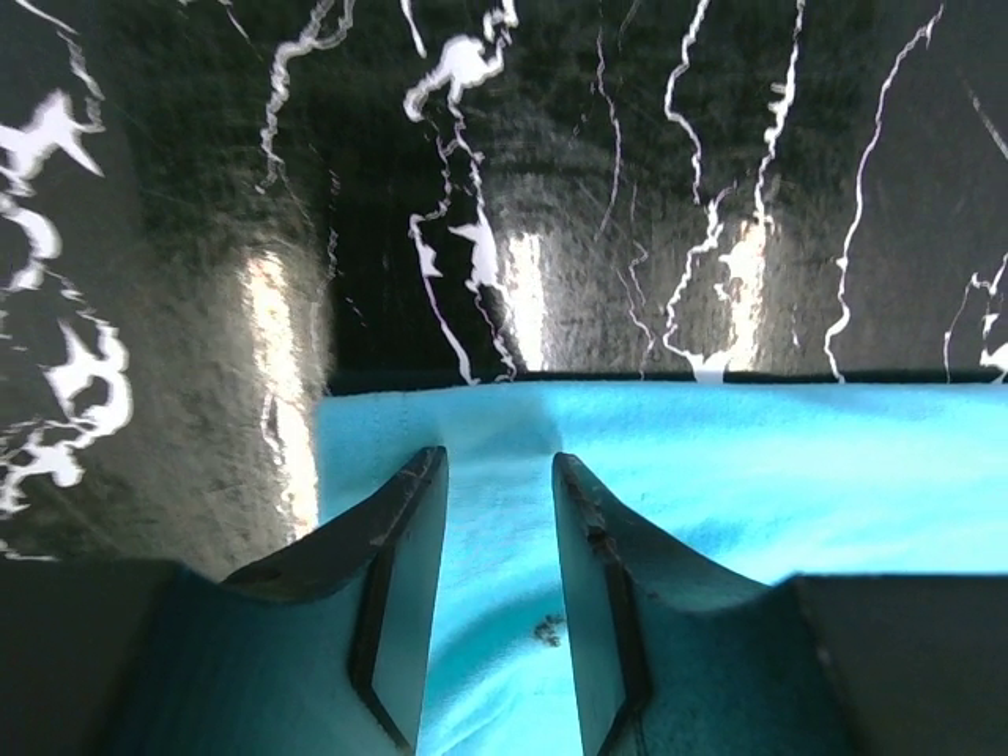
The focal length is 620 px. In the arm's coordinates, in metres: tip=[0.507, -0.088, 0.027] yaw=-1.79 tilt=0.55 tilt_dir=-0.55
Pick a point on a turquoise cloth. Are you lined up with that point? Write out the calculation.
Turquoise cloth: pixel (781, 481)
Where the gripper would land: (492, 449)
Gap right in the picture ≈ 0.084 m
Gap up in the picture ≈ -0.016 m
Picture right, in the arm's axes = (cos(yaw), sin(yaw)) = (cos(-1.79), sin(-1.79)) = (-0.217, -0.976)
Picture up, in the arm's axes = (-sin(yaw), cos(yaw)) = (0.976, -0.217)
Move = gap right × picture right + gap up × picture up = 0.084 × (-0.217, -0.976) + (-0.016) × (0.976, -0.217) = (-0.034, -0.079) m
Goal = tip + move = (0.507, -0.088) + (-0.034, -0.079) = (0.473, -0.167) m
Distance to move = √((-0.034)² + (-0.079)²) = 0.086 m
Lined up (within 0.02 m)? 0.086 ≥ 0.02, so no
